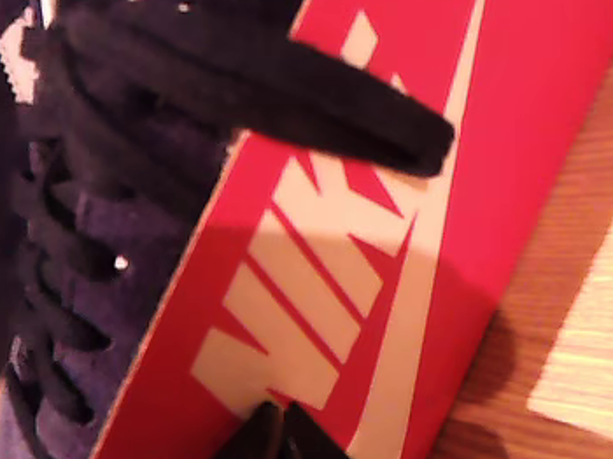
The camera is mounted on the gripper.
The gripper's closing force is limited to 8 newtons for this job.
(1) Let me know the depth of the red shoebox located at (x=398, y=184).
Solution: approximately 13.7 centimetres
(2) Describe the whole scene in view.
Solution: A red box with a pale Nike logo lies diagonally across the view, next to a dark navy or purple item with black laces. A dark gripper finger reaches over the box from the upper left, and another dark tip shows at the bottom edge. A wood-grain surface is visible on the right.
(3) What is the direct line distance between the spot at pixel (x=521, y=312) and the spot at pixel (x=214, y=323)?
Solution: approximately 8.2 centimetres
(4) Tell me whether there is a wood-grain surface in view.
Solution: Yes, on the right side.
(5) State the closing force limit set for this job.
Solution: The closing force limit is 8 newtons.
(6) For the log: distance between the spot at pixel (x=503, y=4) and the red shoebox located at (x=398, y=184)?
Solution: approximately 3.9 centimetres
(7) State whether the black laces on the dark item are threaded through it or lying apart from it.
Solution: The black laces are threaded through the dark item.
